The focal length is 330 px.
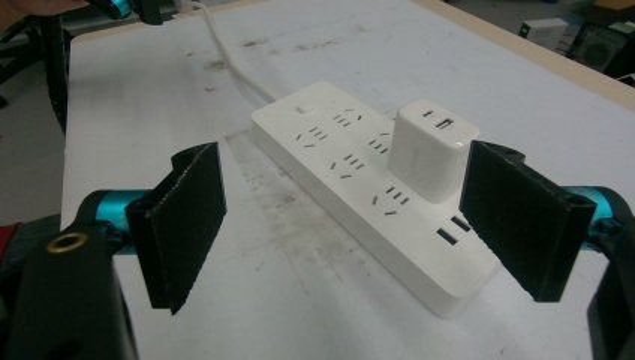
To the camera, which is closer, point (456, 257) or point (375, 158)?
point (456, 257)

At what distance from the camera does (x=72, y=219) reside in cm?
24.9

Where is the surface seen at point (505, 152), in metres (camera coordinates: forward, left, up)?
(0.099, -0.058, 0.008)

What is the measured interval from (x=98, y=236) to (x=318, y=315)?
0.15 metres

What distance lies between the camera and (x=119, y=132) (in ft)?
1.05

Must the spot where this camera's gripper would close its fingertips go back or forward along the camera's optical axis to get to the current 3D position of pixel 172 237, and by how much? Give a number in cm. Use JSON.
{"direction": "back", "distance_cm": 3.5}

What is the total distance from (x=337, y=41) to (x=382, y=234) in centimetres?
32.9

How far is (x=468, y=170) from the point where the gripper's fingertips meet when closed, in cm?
4.5

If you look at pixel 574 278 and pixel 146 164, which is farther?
pixel 146 164

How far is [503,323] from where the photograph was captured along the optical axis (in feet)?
0.61

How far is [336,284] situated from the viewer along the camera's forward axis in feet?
0.68

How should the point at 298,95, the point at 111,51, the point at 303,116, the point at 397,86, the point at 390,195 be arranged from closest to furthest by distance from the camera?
the point at 390,195 → the point at 303,116 → the point at 298,95 → the point at 397,86 → the point at 111,51

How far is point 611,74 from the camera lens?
1.28 m

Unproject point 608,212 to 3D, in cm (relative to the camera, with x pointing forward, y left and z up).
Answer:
(7.8, -7.1, -0.8)

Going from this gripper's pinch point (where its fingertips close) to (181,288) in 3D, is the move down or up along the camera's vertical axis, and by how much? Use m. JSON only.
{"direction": "down", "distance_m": 0.021}

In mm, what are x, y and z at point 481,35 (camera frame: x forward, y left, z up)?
(441, -224, 197)

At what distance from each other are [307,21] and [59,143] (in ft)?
4.03

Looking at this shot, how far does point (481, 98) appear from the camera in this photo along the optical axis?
13.36 inches

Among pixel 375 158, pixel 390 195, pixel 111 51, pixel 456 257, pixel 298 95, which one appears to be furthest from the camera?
pixel 111 51

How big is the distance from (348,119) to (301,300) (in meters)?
0.15

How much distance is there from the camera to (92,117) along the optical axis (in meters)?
0.34

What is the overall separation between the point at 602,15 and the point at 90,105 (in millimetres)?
1913

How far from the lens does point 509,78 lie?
364mm

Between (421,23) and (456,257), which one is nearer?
(456,257)

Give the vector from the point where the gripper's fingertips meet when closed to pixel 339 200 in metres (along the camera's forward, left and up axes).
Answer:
(0.109, -0.006, -0.007)

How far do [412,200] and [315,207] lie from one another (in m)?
0.07

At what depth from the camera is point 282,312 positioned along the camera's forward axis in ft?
0.64
